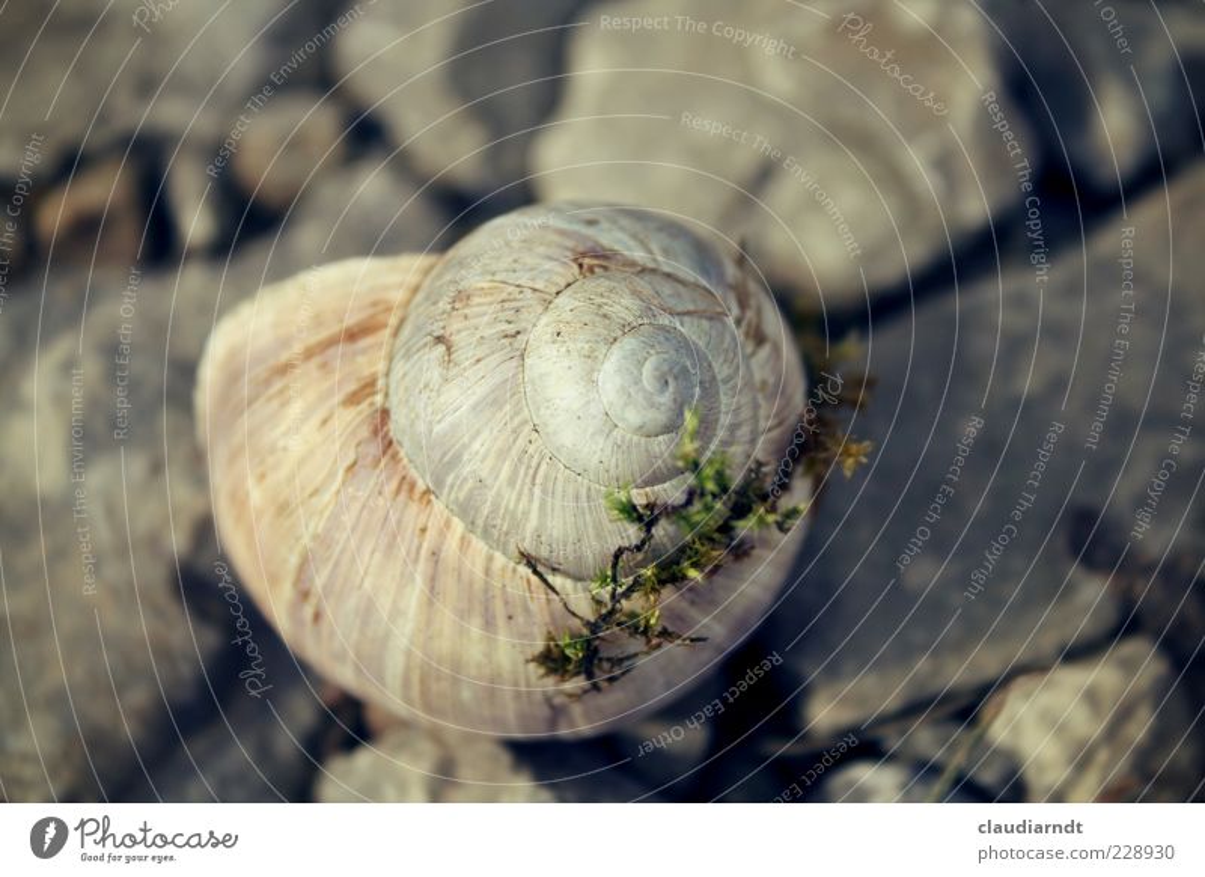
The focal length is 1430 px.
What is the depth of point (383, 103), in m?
0.117
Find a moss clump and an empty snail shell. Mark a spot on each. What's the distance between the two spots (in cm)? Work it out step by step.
Moss clump: at (701, 529), depth ≈ 9.0 cm
Empty snail shell: at (499, 457), depth ≈ 8.4 cm
Gap in the image plane ≈ 1.3 cm
Depth gap = 9.0 - 8.4 = 0.6 cm
Total distance = √(gap in the image plane² + depth gap²) = √(1.3² + 0.6²) = 1.4 cm
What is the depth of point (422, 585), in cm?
9.0
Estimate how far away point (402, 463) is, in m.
0.088
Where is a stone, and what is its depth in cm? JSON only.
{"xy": [430, 770], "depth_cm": 10.8}
